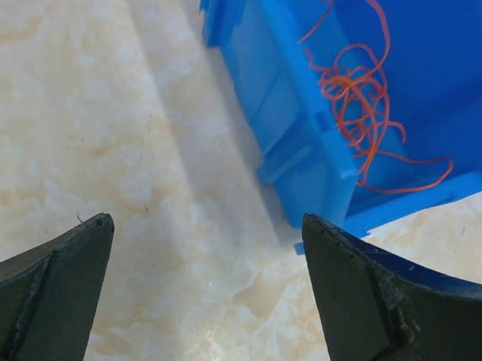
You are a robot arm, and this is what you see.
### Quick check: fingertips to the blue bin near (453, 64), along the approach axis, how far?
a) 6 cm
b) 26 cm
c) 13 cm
c) 13 cm

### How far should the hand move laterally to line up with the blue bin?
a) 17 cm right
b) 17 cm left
a) 17 cm right

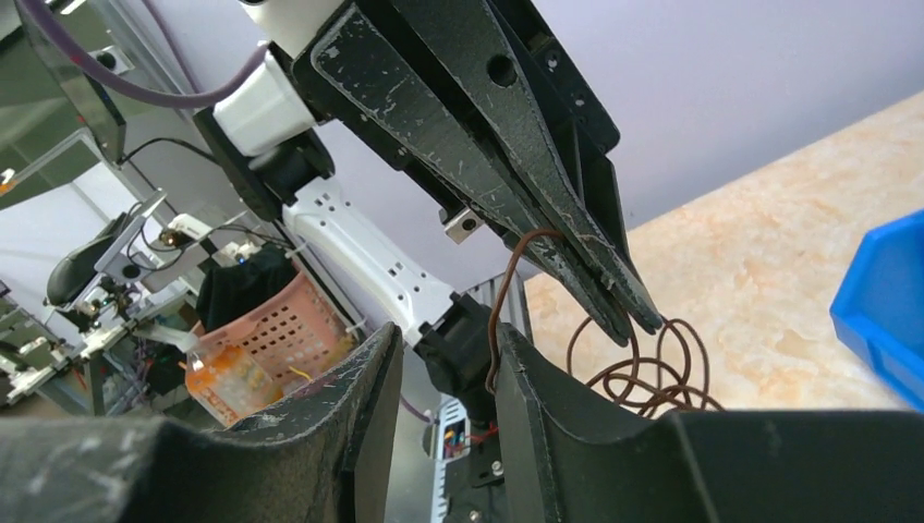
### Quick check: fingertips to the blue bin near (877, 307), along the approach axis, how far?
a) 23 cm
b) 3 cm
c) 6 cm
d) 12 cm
d) 12 cm

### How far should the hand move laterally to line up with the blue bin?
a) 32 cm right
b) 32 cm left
a) 32 cm right

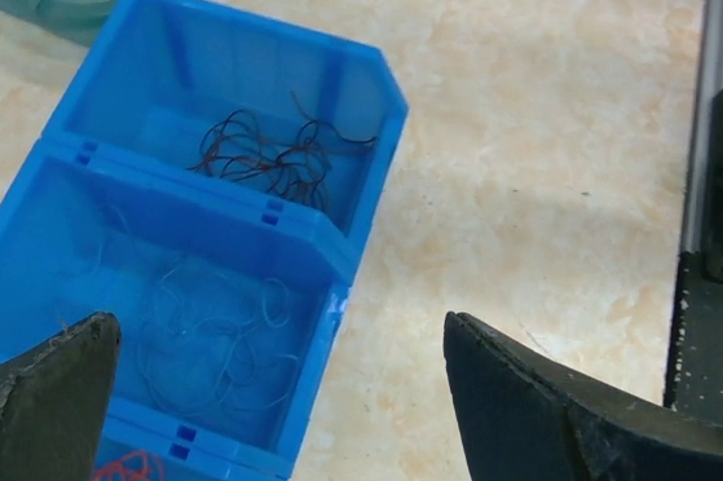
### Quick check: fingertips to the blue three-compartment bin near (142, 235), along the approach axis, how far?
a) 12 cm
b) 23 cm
b) 23 cm

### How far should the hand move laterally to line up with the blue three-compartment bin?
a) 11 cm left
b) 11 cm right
a) 11 cm left

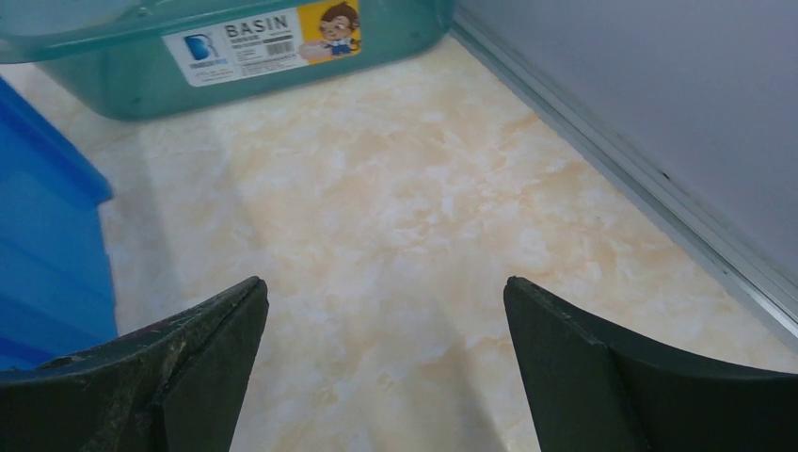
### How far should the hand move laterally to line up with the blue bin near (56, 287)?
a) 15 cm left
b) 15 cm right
a) 15 cm left

